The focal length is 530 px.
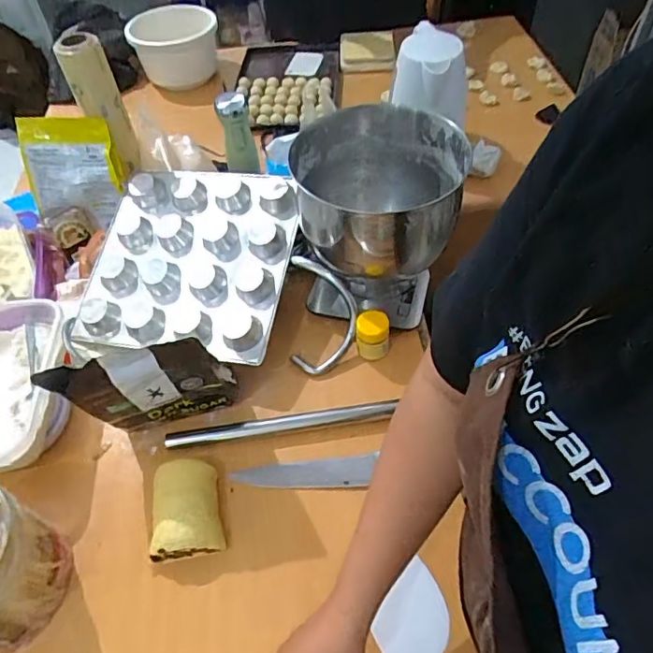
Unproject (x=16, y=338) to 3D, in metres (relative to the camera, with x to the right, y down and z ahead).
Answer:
(-0.427, 0.016, 0.727)

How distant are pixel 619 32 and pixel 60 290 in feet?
6.482

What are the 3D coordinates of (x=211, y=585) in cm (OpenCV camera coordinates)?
(-12.8, 28.9, 58.8)

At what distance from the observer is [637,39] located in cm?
180.9

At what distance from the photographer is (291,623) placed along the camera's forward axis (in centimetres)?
56.9

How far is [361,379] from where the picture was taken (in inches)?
28.71

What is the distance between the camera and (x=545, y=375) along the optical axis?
0.886 ft

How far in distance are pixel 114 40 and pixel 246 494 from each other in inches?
40.01

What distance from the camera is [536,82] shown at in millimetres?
1166

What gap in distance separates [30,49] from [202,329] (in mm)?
2300

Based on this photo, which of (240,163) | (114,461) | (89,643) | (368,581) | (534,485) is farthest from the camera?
(240,163)

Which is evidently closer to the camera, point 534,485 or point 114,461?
point 534,485

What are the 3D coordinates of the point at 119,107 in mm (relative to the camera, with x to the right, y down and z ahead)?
(-317, -335, 807)

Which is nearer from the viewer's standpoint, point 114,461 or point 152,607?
point 152,607

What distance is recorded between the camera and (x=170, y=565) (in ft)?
1.956

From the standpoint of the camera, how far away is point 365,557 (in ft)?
1.473

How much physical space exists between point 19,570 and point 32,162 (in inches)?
24.04

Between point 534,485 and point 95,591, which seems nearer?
point 534,485

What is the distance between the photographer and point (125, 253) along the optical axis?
2.606ft

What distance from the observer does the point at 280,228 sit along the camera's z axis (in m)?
0.775

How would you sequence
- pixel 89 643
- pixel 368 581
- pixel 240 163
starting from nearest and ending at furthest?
1. pixel 368 581
2. pixel 89 643
3. pixel 240 163

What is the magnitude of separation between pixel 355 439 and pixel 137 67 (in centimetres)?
102.6

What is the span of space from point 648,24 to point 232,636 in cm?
211.7
